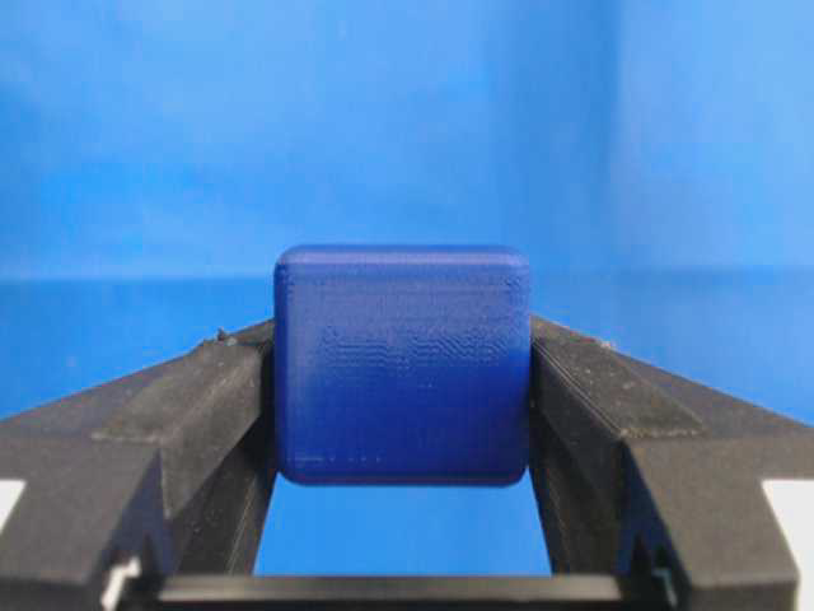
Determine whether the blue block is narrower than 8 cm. Yes
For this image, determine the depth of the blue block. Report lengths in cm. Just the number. 13.5
